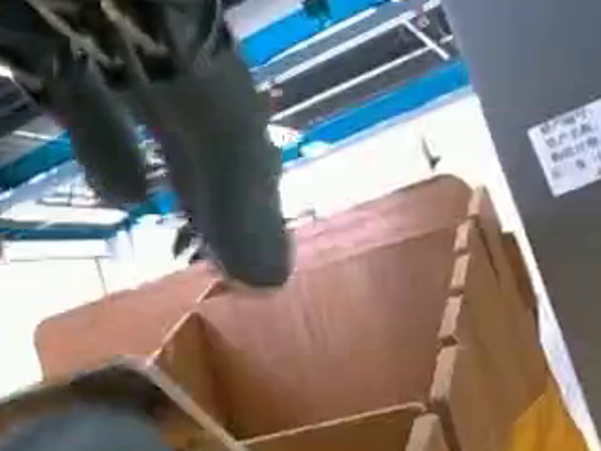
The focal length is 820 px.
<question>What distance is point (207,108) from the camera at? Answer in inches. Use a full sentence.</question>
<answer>The distance from the camera to point (207,108) is 5 in.</answer>
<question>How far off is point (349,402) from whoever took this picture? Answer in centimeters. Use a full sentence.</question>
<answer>In this image, the depth of point (349,402) is roughly 27 cm.</answer>
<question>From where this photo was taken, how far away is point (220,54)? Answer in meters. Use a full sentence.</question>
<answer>The range from the camera to point (220,54) is 0.14 m.</answer>
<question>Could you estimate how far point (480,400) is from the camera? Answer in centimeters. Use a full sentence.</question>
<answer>From where the picture was taken, point (480,400) is about 18 cm away.</answer>
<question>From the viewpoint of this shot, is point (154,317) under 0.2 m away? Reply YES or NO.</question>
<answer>NO</answer>
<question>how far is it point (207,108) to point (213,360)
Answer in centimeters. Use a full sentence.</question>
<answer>The direct distance between point (207,108) and point (213,360) works out to 16 cm.</answer>
